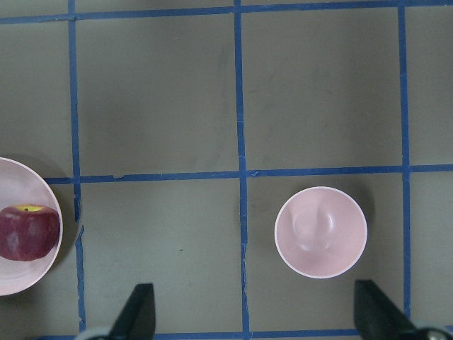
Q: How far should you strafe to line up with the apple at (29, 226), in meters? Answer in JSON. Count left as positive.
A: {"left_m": 0.262}
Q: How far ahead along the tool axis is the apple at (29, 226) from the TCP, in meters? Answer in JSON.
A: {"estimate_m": 0.244}
